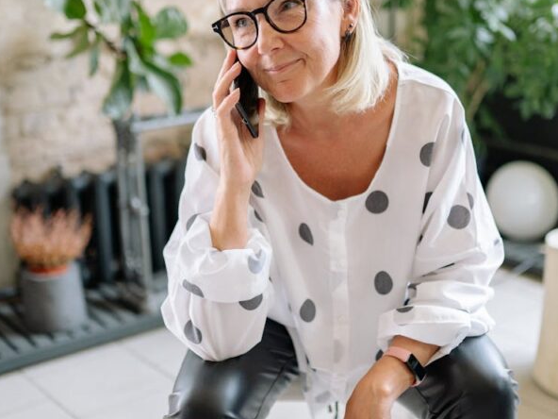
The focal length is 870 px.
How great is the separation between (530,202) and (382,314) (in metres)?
2.03

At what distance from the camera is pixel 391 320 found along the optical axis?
1554 mm

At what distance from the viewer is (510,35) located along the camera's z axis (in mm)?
3045

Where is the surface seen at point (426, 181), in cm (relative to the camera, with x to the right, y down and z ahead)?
(28, -5, 162)

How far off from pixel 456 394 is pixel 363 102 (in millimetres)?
549

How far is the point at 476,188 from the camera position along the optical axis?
1.65m

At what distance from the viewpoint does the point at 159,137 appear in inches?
134

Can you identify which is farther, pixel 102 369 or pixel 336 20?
pixel 102 369

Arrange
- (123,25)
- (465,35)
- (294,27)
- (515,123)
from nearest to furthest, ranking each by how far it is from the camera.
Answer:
(294,27), (123,25), (465,35), (515,123)

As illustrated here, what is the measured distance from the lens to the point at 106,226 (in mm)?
3193

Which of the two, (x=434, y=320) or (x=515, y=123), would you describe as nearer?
(x=434, y=320)

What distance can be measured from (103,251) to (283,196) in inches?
66.8

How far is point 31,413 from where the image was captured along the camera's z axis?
2.50 meters

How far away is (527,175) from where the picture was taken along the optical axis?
11.4ft

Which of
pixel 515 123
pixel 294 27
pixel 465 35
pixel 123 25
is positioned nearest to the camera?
pixel 294 27

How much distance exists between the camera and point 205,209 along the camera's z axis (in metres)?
1.64

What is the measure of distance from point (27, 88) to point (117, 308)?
83 cm

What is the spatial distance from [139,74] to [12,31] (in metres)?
0.61

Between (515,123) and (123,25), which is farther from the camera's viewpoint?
(515,123)

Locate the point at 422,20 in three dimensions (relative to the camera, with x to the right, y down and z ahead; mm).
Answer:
(575, -755, 3440)

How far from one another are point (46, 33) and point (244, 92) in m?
1.65

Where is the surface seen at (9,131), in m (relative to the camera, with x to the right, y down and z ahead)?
(-0.93, -0.27, 3.04)

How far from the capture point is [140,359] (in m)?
2.82
